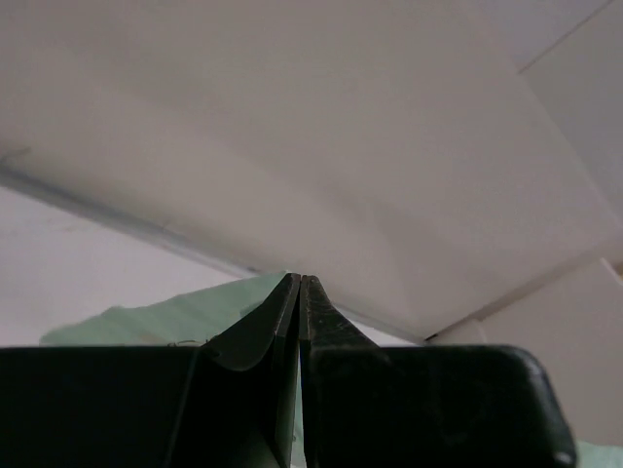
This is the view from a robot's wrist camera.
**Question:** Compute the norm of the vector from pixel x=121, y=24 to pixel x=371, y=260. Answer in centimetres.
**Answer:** 57.6 centimetres

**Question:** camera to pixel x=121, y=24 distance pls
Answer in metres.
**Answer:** 0.414 metres

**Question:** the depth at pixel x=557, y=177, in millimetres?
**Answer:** 651 millimetres

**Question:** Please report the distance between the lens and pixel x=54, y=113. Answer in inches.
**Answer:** 19.2 inches

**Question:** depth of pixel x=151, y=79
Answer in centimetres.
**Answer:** 46.4 centimetres

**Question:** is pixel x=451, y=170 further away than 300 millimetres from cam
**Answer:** yes

